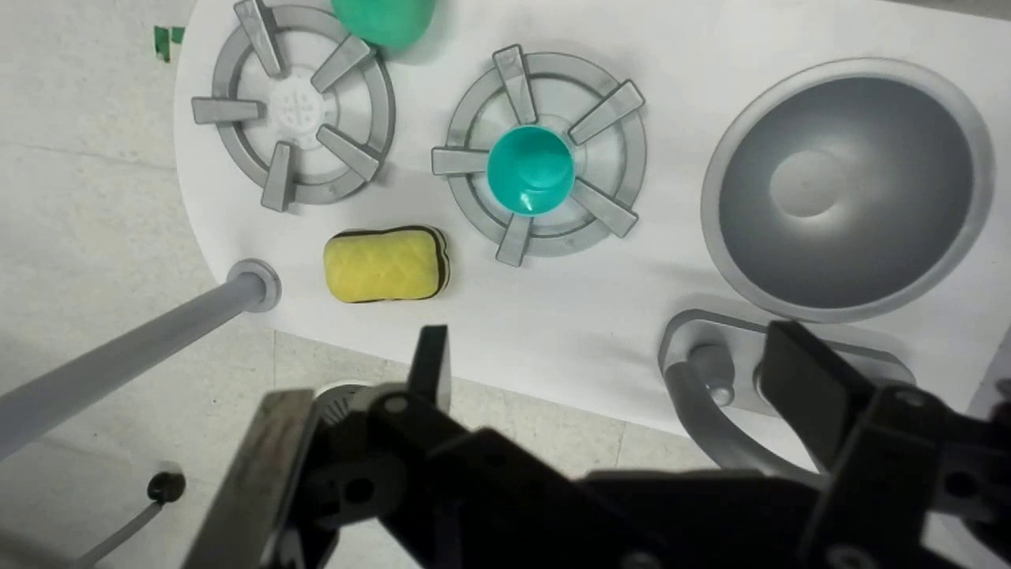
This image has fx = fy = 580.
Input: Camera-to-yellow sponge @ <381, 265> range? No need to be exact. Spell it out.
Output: Forty-three centimetres.
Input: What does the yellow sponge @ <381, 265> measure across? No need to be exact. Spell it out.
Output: Five centimetres.
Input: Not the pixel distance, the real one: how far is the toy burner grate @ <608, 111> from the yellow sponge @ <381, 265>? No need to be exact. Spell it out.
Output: Nineteen centimetres.
